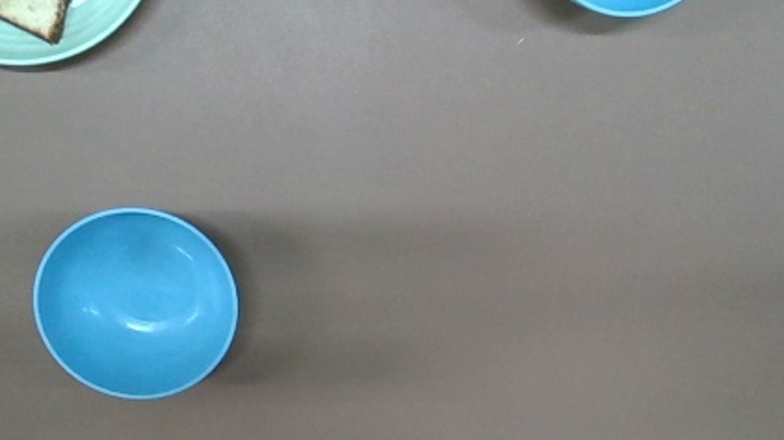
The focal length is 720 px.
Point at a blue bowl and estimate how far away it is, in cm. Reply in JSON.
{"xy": [136, 294], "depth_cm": 52.7}
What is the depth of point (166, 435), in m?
0.568
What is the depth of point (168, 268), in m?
0.523
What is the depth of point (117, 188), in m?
0.515
